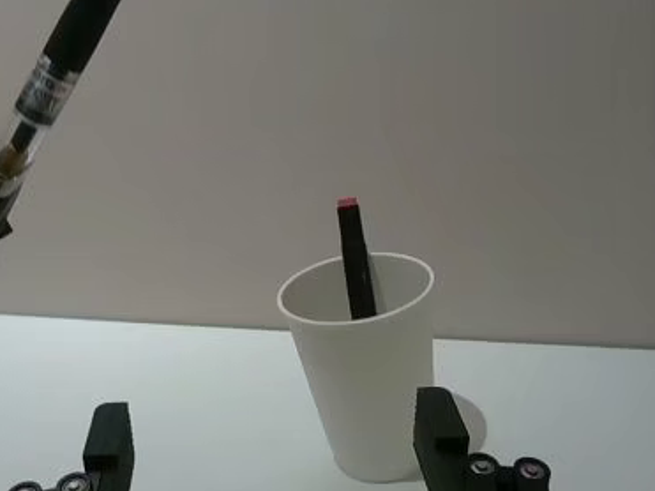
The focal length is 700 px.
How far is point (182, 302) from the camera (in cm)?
63.8
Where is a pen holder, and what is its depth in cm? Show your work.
Location: (364, 361)
Edge pixels: (304, 367), (431, 367)
Span in pixels = 431 − 304 = 127 px
Physical span ≈ 6.9 cm
Distance from the camera = focal length × physical span ÷ span in pixels = 700 × 6.9 ÷ 127 = 38.0 cm
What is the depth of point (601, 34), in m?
0.407
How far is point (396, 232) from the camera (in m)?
0.515
